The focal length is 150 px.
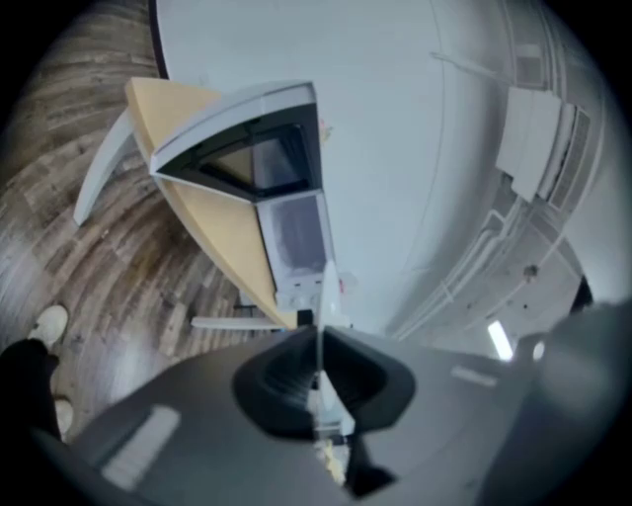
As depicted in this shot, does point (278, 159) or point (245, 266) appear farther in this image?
point (245, 266)

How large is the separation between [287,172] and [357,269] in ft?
6.19

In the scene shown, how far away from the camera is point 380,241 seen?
171.3cm

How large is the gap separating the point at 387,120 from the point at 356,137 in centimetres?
27.5

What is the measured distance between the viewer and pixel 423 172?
1125mm

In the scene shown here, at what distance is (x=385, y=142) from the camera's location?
92.3 cm

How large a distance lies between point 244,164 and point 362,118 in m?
1.03

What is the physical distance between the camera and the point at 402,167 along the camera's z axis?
108.0 centimetres

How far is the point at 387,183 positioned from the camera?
3.876 ft

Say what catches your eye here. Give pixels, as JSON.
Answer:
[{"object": "plate", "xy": [324, 296]}]

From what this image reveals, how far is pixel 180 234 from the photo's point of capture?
2.442 feet

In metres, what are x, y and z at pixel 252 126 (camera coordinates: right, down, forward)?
(-0.073, -0.139, 0.128)

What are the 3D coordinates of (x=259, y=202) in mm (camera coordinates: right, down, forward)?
(-196, -166, 460)

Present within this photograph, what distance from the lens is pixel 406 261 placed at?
6.869ft

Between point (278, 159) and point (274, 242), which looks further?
point (274, 242)

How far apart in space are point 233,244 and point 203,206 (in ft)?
0.40

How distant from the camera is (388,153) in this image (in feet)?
3.24

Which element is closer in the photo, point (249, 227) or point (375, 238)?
point (249, 227)
